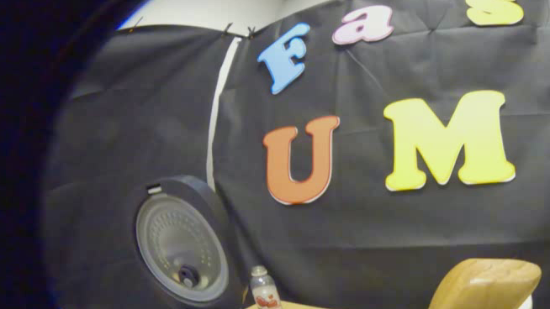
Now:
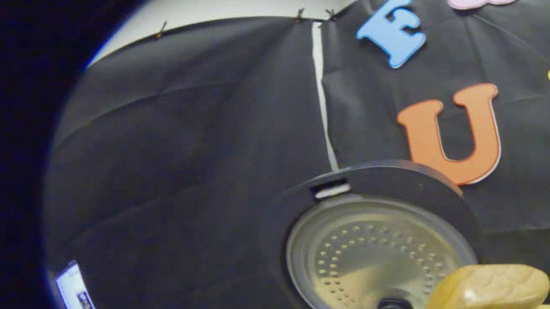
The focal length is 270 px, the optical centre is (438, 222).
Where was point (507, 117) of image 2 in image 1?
[341, 147]
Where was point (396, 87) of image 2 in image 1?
[270, 111]
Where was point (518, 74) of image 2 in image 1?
[360, 108]
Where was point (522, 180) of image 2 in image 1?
[342, 202]
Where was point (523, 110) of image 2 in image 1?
[356, 141]
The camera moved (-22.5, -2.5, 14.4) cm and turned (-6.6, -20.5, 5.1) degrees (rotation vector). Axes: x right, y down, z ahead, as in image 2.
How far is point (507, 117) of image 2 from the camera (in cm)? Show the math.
Match in image 1: (341, 147)
Lens distortion: too large to triangulate
Depth by eye ≈ 63.6 cm
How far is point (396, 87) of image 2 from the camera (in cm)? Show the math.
Match in image 1: (270, 111)
Lens distortion: too large to triangulate
Depth by eye ≈ 71.3 cm
